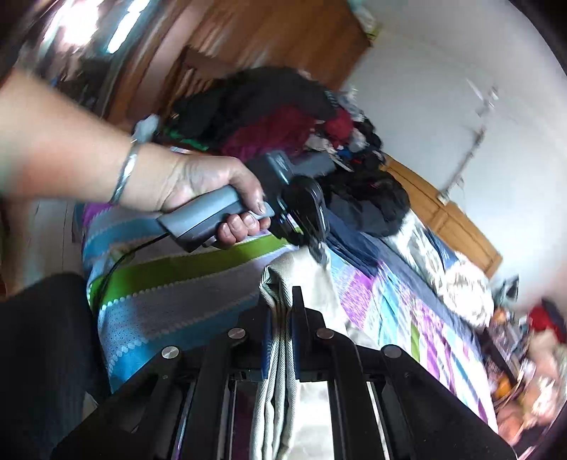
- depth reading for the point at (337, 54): 1538 mm.
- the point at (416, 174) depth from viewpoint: 1608 mm.
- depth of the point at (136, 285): 202 mm.
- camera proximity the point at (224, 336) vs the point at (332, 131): The point at (224, 336).
